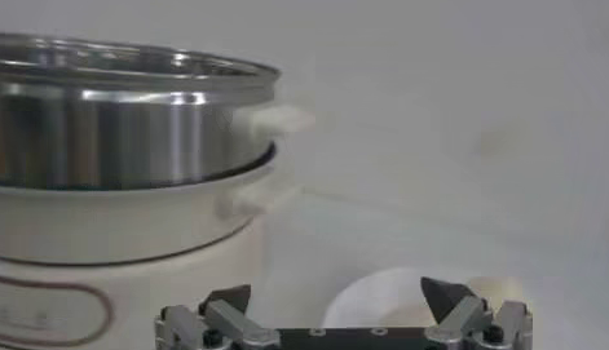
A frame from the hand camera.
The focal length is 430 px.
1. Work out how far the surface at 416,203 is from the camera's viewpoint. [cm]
68.2 centimetres.
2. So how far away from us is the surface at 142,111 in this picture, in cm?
The camera is 26.9 centimetres from the surface at 142,111.
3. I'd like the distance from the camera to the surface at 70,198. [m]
0.264 metres, roughly.
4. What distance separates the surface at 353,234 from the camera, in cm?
About 62.2 centimetres.
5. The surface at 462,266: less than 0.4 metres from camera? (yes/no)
No
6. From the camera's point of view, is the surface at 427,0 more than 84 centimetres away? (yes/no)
No
